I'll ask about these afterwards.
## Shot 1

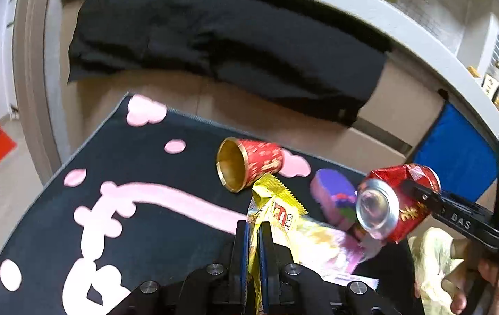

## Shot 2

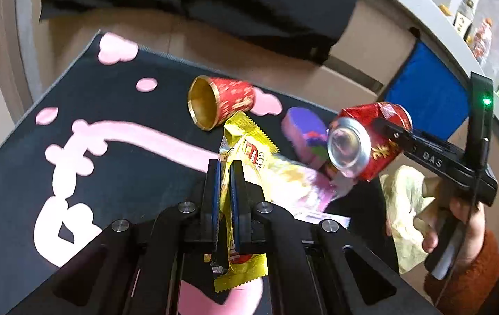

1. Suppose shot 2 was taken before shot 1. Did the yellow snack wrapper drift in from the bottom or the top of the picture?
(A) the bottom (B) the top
B
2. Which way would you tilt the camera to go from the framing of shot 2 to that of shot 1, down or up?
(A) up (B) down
A
